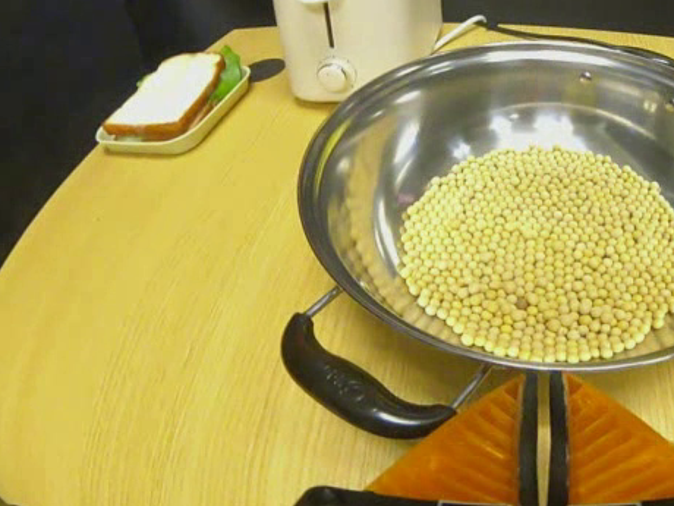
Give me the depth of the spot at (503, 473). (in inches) Looks like 3.8 in.
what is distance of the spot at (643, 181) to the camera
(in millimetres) About 230 mm from the camera.
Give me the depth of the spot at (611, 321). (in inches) I'd estimate 7.4 in.
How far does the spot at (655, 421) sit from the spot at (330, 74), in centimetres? About 34.6 cm.
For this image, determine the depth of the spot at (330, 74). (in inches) Its depth is about 14.0 in.
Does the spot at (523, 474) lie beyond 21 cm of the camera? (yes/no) no
